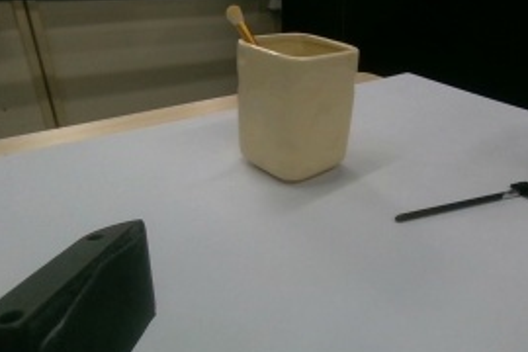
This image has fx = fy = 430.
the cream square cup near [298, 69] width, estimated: 10cm.
